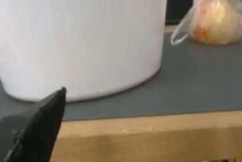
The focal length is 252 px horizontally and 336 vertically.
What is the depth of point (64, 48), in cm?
21.1
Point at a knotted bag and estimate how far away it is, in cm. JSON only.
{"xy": [217, 16], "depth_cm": 39.7}
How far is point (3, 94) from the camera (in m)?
0.27
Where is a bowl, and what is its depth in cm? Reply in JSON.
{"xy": [70, 20], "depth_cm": 20.4}
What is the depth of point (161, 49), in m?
0.29
